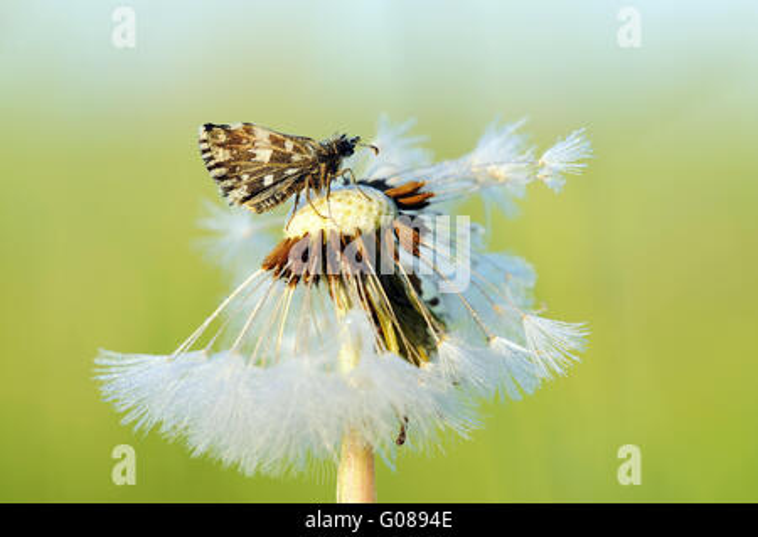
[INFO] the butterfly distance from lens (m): 0.090
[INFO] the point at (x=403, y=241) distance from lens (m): 0.090
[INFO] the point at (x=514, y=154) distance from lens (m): 0.100
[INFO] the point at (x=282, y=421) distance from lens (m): 0.083
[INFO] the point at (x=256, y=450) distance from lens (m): 0.084
